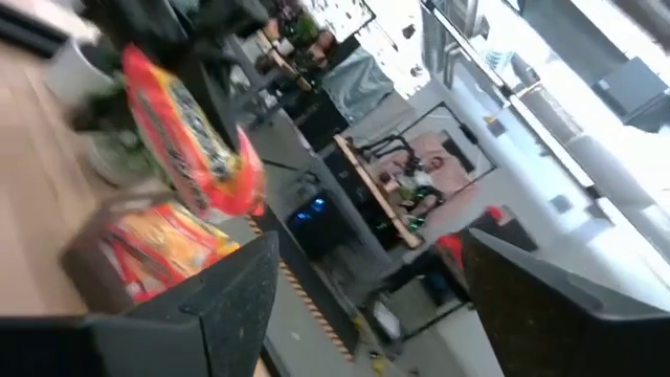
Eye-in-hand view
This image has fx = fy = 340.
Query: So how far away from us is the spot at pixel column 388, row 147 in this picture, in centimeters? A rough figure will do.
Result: 379 centimeters.
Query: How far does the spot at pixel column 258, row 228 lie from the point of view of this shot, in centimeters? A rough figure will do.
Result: 255 centimeters.
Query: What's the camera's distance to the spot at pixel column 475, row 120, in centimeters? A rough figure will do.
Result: 372 centimeters.
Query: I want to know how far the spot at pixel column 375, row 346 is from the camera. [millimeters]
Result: 2952 millimeters.
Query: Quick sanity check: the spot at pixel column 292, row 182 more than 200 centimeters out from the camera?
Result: Yes.
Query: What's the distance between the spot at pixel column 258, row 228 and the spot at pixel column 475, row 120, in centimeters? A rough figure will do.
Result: 265 centimeters.
